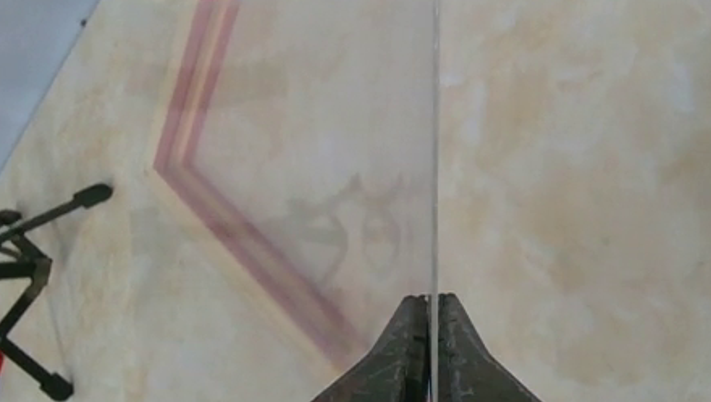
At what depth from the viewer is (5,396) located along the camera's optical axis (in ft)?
2.158

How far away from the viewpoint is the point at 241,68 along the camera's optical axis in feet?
1.285

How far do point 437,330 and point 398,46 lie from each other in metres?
0.207

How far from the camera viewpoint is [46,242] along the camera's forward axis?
58.5cm

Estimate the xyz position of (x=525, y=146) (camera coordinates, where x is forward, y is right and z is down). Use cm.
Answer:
(25.9, 6.5, -2.1)

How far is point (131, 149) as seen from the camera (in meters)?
0.482

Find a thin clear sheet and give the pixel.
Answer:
(333,144)

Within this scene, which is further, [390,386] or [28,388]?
[28,388]

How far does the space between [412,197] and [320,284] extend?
2.90 inches

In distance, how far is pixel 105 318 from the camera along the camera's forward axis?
513 mm

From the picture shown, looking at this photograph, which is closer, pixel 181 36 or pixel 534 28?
pixel 534 28

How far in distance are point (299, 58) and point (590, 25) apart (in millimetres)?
160

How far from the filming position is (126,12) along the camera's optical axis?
0.487 m

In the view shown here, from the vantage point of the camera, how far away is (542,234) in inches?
10.00

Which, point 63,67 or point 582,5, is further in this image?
point 63,67

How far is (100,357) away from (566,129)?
398 millimetres

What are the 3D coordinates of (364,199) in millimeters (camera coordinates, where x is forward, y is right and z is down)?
(323, 5, -1)

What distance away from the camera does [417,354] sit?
0.106m
